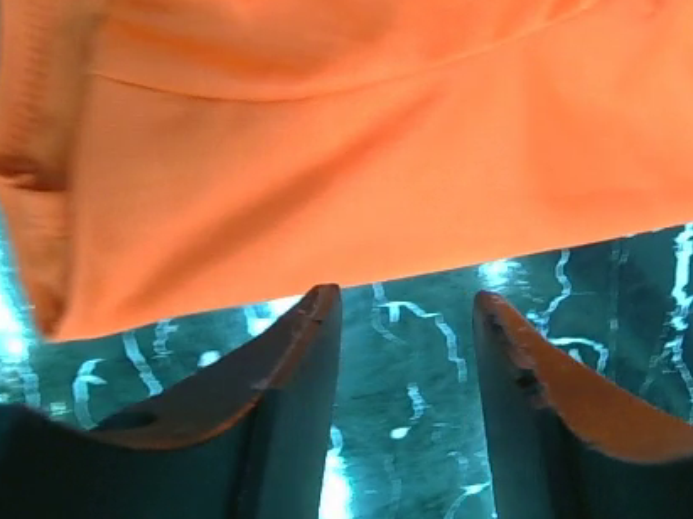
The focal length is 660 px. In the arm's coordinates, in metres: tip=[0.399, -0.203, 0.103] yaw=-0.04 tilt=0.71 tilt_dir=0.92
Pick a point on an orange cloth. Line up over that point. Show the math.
Orange cloth: pixel (348, 46)
Where the gripper would land: (307, 216)
Offset right in the image ≈ 0.014 m
Offset up in the image ≈ 0.054 m
Image right, in the arm's axes = (cos(yaw), sin(yaw)) = (cos(-0.04), sin(-0.04)) = (0.999, -0.040)
Image up, in the arm's axes = (-sin(yaw), cos(yaw)) = (0.040, 0.999)
Move = offset right × image right + offset up × image up = 0.014 × (0.999, -0.040) + 0.054 × (0.040, 0.999) = (0.016, 0.053) m
New position = tip + move = (0.399, -0.203) + (0.016, 0.053) = (0.415, -0.150) m
Length of the move = √(0.016² + 0.053²) = 0.055 m
Lined up already (within 0.02 m)? 0.055 ≥ 0.02, so no
